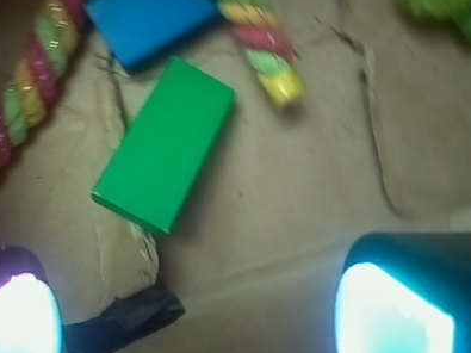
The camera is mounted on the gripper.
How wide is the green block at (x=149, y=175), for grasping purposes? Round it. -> ~3 cm
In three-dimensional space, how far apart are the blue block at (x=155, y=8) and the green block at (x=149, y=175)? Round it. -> ~7 cm
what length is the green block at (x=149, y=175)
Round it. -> ~7 cm
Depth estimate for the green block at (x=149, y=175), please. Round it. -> ~15 cm
